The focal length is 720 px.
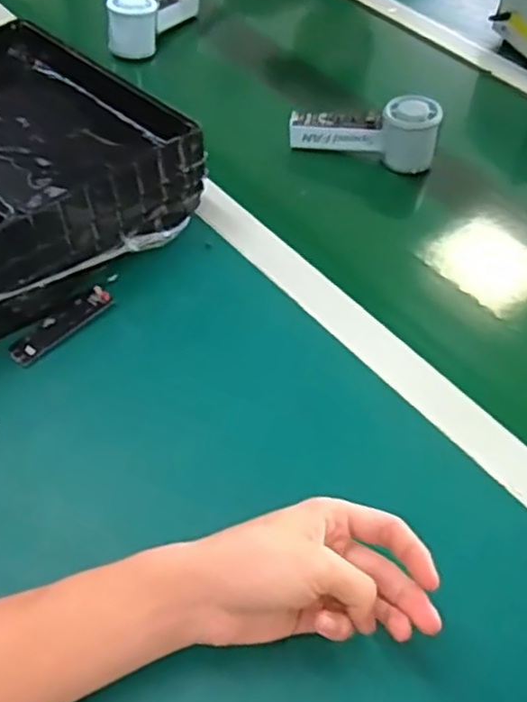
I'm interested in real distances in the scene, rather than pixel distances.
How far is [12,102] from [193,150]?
0.21 m

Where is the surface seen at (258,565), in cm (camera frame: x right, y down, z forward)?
(-0.3, 11.3, 38.5)

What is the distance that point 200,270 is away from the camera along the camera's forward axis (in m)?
0.63

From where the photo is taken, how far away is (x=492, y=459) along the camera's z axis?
20.93 inches

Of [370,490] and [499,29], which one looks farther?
[499,29]

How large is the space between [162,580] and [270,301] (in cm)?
29.4

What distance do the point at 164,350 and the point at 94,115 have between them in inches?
11.14

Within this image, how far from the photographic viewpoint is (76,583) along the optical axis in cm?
39.6

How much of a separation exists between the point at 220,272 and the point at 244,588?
0.32 meters

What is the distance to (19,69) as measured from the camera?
0.71 m

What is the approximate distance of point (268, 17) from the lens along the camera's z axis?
5.272 feet

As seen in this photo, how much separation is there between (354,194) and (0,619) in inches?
22.74

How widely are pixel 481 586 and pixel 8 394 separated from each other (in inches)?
13.97

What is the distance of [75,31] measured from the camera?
1.62 meters

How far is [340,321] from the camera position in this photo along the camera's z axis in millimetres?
618

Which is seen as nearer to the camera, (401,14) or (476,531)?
(476,531)

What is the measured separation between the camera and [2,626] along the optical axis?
378 millimetres

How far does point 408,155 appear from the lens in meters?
0.73

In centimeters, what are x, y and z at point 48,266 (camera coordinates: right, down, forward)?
(-16.8, -6.6, 55.8)

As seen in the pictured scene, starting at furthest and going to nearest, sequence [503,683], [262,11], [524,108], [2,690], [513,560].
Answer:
[262,11] > [524,108] > [513,560] > [503,683] > [2,690]

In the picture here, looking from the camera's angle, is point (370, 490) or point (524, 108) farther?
point (524, 108)

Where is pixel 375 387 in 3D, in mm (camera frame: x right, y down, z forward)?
(89, 28, 577)

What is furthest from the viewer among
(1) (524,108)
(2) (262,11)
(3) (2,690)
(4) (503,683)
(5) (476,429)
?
(2) (262,11)
